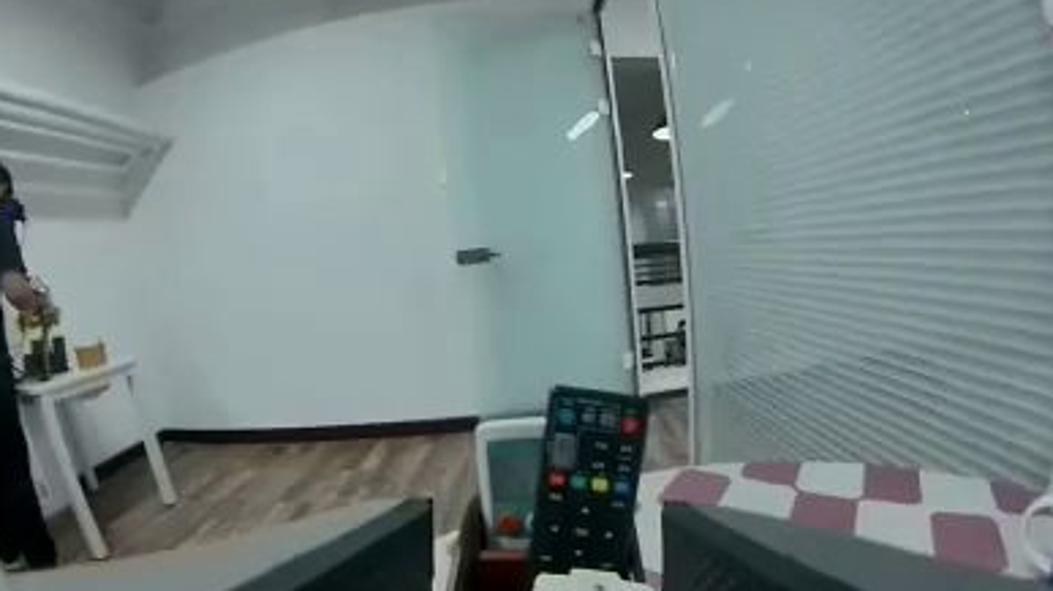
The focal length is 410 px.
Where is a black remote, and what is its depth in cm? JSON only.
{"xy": [591, 453], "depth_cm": 18.1}
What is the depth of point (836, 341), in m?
0.639
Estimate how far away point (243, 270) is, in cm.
217.6
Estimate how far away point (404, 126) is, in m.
2.104
